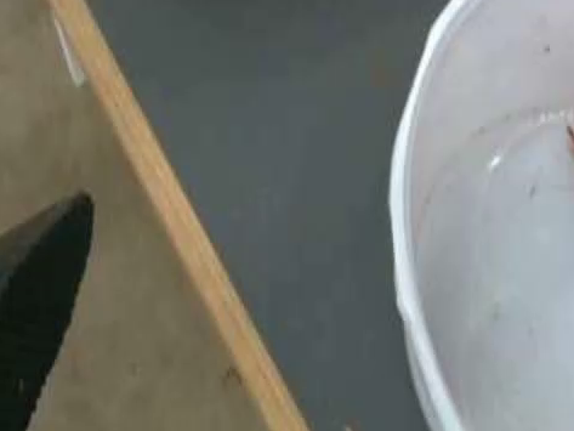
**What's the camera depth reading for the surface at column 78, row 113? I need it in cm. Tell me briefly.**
I'd say 118.3 centimetres.

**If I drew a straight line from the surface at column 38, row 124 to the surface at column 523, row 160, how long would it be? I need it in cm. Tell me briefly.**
I'd say 105.7 centimetres.

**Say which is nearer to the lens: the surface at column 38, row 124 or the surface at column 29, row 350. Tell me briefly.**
The surface at column 29, row 350 is closer.

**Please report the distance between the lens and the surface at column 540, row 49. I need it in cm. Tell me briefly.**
I'd say 30.1 centimetres.

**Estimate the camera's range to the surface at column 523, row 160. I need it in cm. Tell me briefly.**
32.6 centimetres from the camera.

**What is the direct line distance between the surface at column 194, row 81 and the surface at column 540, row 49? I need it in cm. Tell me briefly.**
Straight line: 18.7 centimetres.

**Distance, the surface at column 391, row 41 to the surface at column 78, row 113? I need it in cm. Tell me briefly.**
Estimated: 96.6 centimetres.

